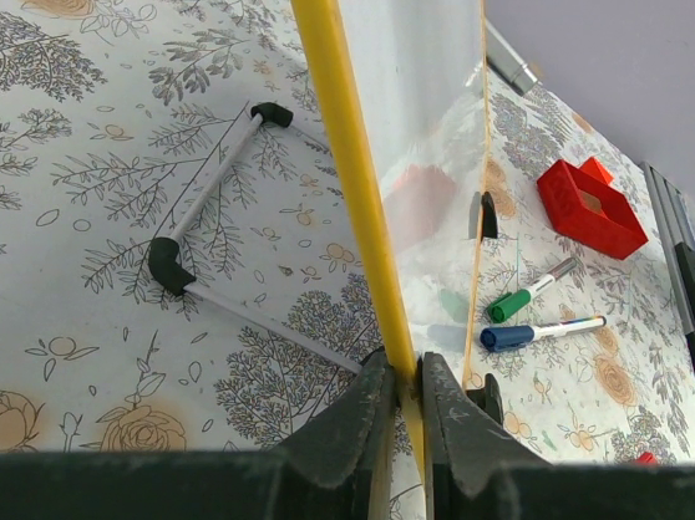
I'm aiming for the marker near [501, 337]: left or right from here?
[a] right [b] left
[a] right
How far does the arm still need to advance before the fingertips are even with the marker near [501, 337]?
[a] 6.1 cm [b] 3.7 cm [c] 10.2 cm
[c] 10.2 cm
